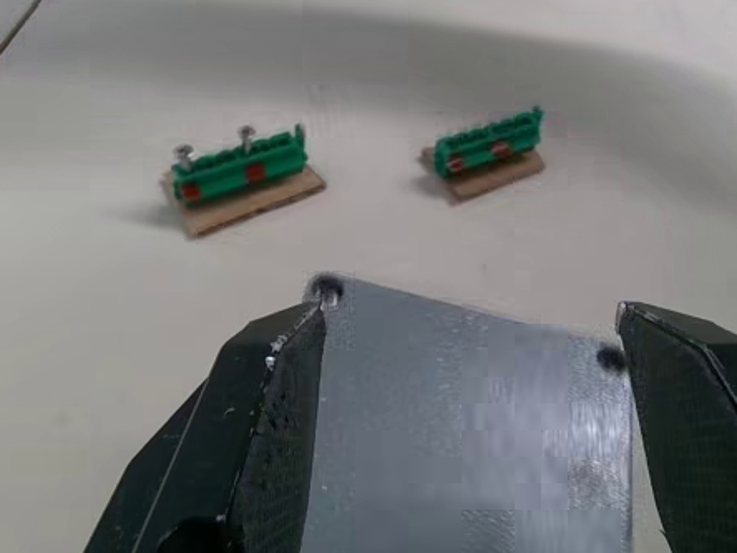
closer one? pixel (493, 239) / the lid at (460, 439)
The lid at (460, 439).

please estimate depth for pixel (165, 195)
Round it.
9 in.

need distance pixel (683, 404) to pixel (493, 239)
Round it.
6 in.

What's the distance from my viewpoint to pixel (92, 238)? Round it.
9 in.

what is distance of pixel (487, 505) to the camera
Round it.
5 in.

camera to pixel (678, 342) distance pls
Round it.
3 in.

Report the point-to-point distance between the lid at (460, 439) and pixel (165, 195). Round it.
6 in.

